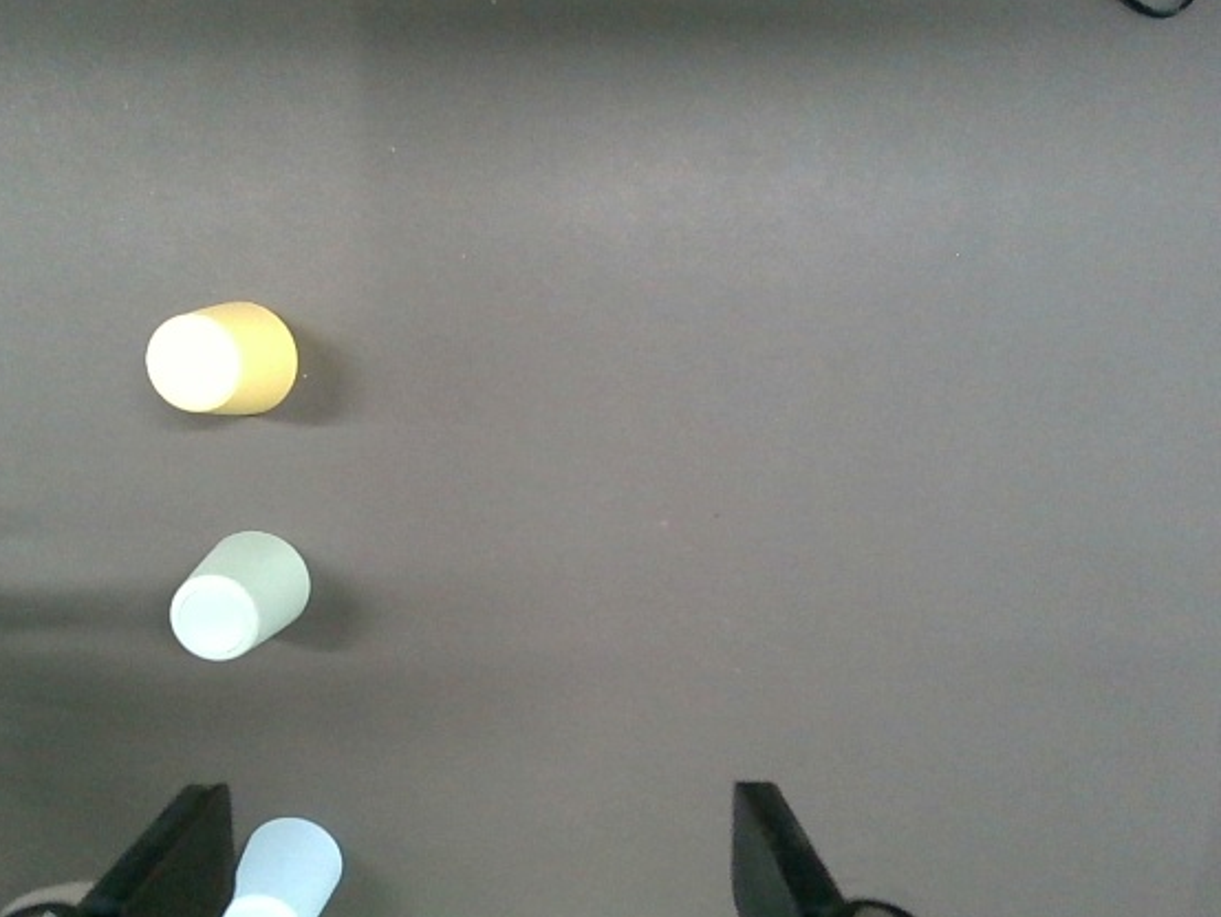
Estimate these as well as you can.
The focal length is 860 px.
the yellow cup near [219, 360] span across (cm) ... 6.8
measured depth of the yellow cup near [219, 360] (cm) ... 49.7
